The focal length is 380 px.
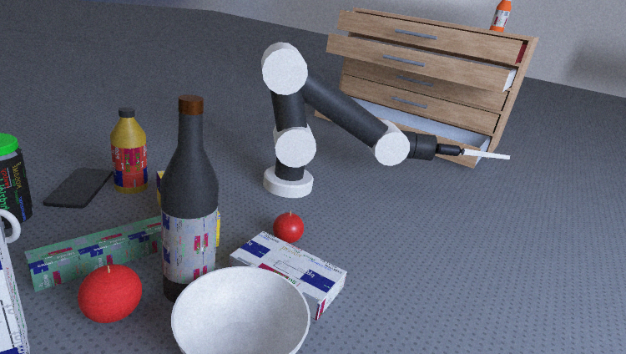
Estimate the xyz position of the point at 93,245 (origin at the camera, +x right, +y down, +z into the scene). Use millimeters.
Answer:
(-338, 105, 579)

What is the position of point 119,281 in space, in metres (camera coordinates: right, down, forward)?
(-0.251, 0.136, 0.487)

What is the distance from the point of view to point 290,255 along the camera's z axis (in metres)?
0.640

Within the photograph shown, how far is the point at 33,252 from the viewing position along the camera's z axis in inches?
21.44

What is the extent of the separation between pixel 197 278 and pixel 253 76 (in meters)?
1.658

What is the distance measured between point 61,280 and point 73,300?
44 millimetres

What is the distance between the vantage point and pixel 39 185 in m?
0.778

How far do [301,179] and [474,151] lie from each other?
1.423 feet

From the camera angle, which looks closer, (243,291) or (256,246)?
(243,291)

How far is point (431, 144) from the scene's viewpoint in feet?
3.167

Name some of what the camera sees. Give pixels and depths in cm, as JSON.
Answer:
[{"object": "phone", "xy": [78, 189], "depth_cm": 77.4}, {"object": "bowl", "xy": [240, 321], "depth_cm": 53.8}, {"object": "bottle", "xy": [188, 204], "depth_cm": 48.2}]

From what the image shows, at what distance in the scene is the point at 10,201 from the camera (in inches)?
24.66

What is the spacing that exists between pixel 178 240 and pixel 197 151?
0.125m

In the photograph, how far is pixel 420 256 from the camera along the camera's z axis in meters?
0.756

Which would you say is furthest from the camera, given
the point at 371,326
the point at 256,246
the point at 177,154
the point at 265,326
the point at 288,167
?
the point at 288,167

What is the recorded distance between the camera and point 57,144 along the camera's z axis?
0.958m

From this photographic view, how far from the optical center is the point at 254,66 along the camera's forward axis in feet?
7.548

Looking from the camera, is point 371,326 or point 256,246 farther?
point 256,246
